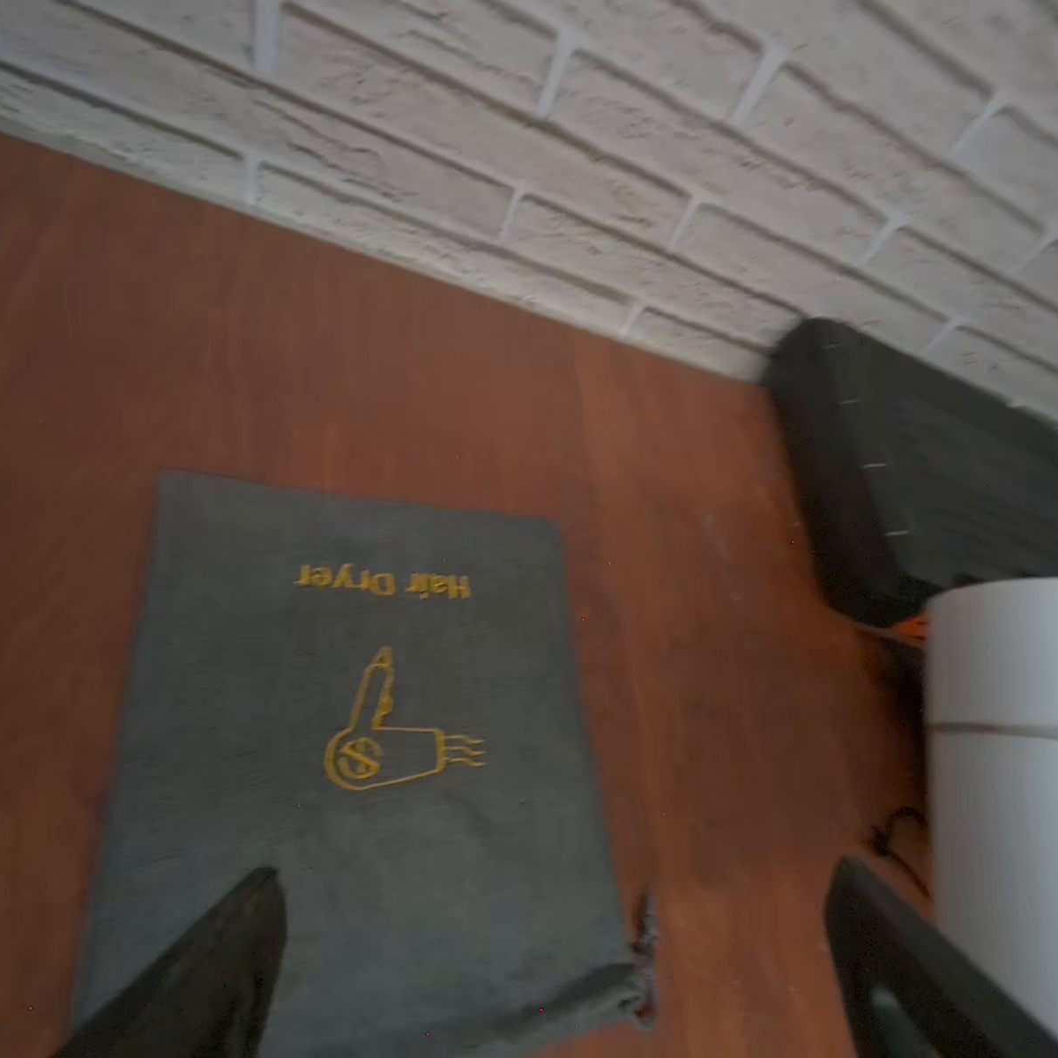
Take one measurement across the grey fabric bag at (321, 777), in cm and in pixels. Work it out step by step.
Actual size ~ 21.3 cm
Edges: (119, 751), (602, 814)
Size in pixels = sqrt((602 - 119)**2 + (814 - 751)**2) = 487 px
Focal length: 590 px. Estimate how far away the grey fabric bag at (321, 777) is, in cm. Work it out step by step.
Distance from the camera = focal length * actual size / size in pixels = 590 * 21.3 / 487 = 25.8 cm
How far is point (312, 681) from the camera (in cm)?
27.7
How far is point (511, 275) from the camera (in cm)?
51.3
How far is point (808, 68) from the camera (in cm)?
41.4
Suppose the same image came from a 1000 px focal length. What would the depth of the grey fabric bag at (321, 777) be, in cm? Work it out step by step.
Distance from the camera = focal length * actual size / size in pixels = 1000 * 21.3 / 487 = 43.7 cm
